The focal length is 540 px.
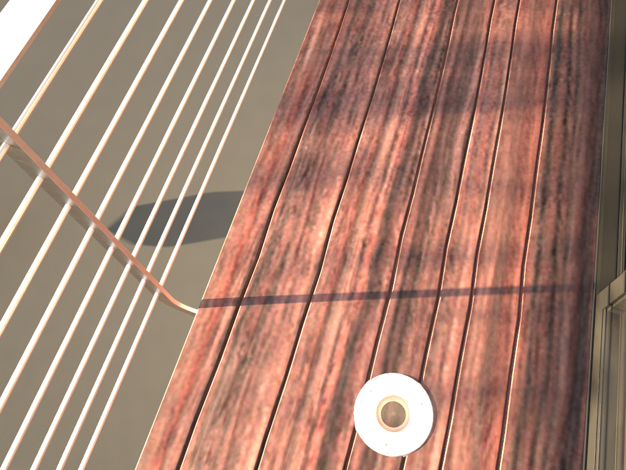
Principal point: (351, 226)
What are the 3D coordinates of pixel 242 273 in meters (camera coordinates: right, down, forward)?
(-0.27, 0.12, 1.34)

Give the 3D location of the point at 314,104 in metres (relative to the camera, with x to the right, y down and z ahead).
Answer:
(-0.11, -0.35, 1.57)

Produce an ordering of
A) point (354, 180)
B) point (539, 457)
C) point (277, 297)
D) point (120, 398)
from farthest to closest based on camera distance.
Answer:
1. point (120, 398)
2. point (354, 180)
3. point (277, 297)
4. point (539, 457)

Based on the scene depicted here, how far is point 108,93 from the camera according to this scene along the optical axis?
12.2 m

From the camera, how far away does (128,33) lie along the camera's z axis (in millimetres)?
904

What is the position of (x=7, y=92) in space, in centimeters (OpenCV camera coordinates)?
(-782, -306, 1232)

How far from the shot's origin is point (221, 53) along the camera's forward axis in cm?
1256

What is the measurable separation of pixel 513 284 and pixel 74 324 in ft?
3.13

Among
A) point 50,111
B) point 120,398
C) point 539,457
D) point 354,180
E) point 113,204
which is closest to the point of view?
point 539,457

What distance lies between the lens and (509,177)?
57.2 inches

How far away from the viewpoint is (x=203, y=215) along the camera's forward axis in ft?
35.9

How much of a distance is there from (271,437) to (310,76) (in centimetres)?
101

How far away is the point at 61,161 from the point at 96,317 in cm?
365

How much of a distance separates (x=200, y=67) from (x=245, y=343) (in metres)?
0.63

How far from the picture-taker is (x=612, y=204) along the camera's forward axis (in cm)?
141

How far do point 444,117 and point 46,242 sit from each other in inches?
42.6

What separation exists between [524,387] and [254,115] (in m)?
11.3

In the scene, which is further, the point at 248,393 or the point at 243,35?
the point at 243,35

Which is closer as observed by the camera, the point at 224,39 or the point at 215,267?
the point at 215,267

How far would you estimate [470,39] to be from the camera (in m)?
1.68

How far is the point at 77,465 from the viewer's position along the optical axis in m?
9.20

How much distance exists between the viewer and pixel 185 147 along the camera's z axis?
47.3 inches

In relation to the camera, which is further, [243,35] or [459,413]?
[243,35]
